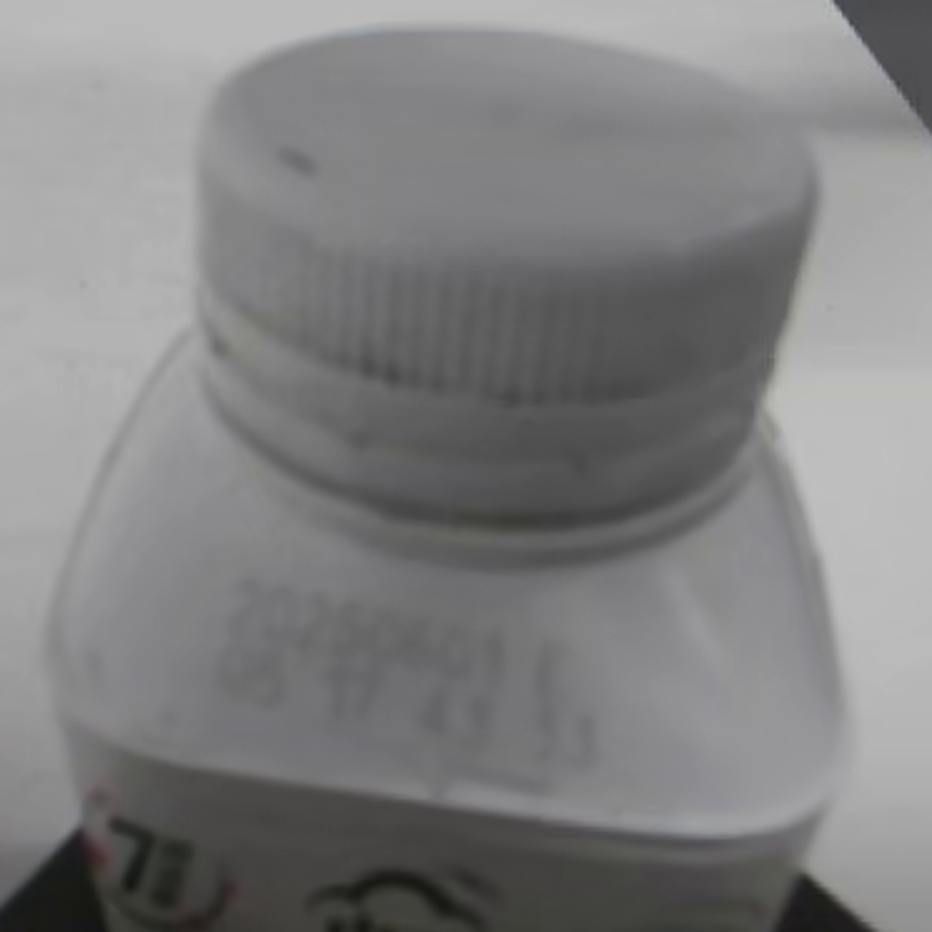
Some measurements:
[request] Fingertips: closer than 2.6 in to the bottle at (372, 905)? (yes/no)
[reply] Yes
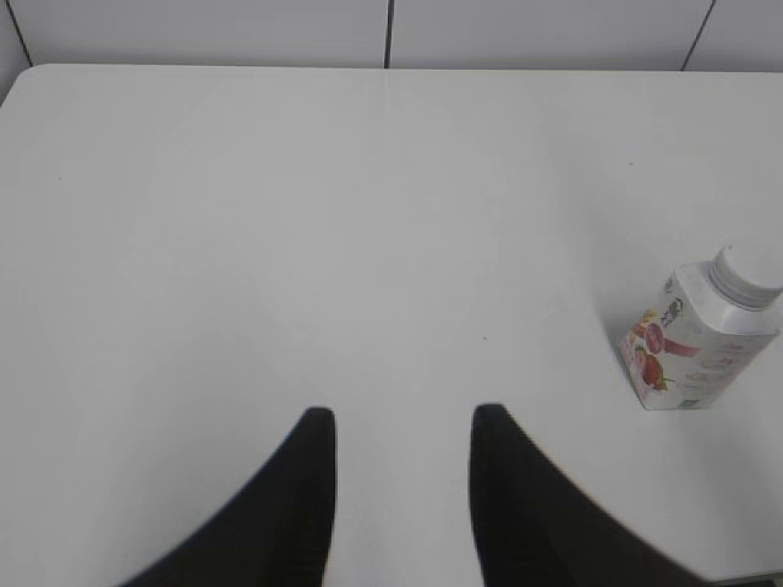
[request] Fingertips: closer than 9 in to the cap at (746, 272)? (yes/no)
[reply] No
